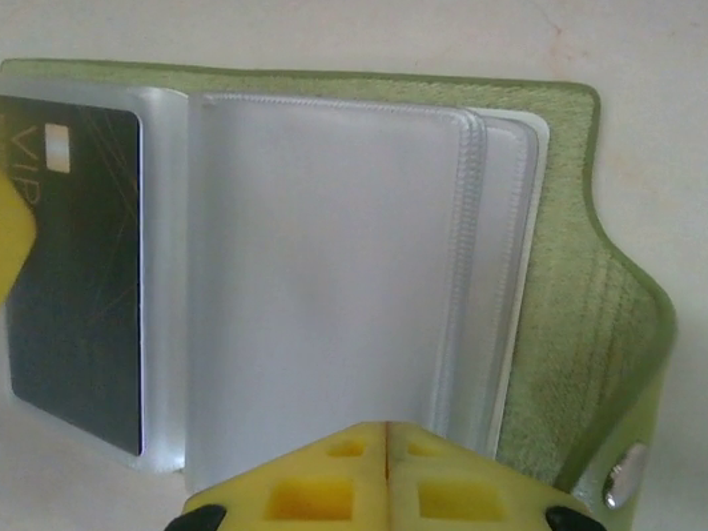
Would you say the black rectangular plastic credit card at pixel 69,277 or pixel 402,447 is farther from the camera? Answer: the black rectangular plastic credit card at pixel 69,277
Would you say pixel 73,99 or pixel 455,218 is farther from the camera? Answer: pixel 73,99
Would you say pixel 662,1 or pixel 270,395 is farther from the camera? Answer: pixel 270,395
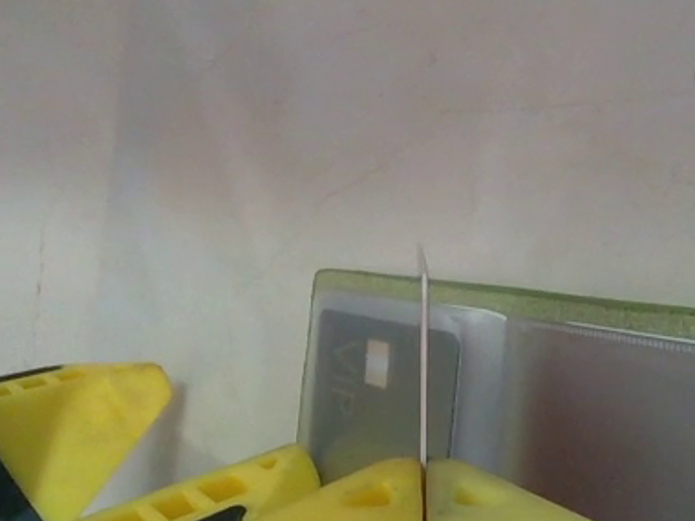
Would you say pixel 650,233 or the thin credit card at pixel 423,333 is farther from the camera? Answer: the thin credit card at pixel 423,333
Would you say pixel 106,448 or pixel 450,86 is farther from the camera? Answer: pixel 106,448
Would you say pixel 295,344 or pixel 631,265 is farther from the camera? Answer: pixel 295,344
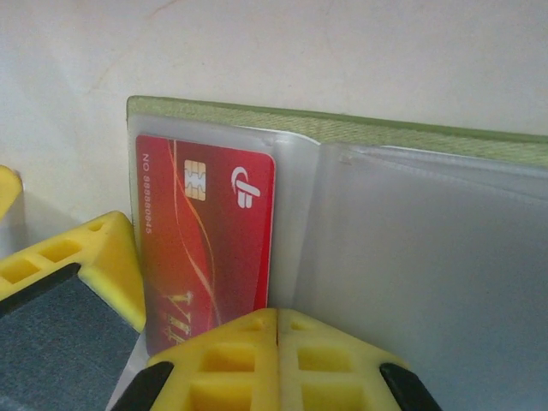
Would you say the red card at pixel 206,248 or pixel 419,137 is farther from the camera? Answer: the red card at pixel 206,248
Would you say pixel 201,209 or pixel 486,381 is farther from the camera? Answer: pixel 201,209
Would you say pixel 201,390 or pixel 196,217 is farther from the camera? Answer: pixel 196,217
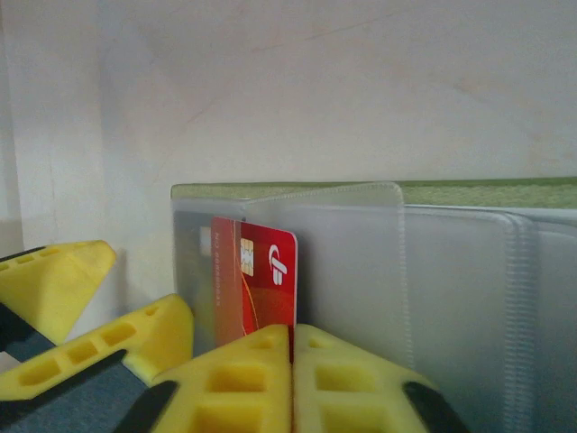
Would you say pixel 520,22 or pixel 123,131 is farther from the camera? Answer: pixel 123,131
Would you say the red card at pixel 267,280 or pixel 462,338 is farther from the camera? Answer: the red card at pixel 267,280
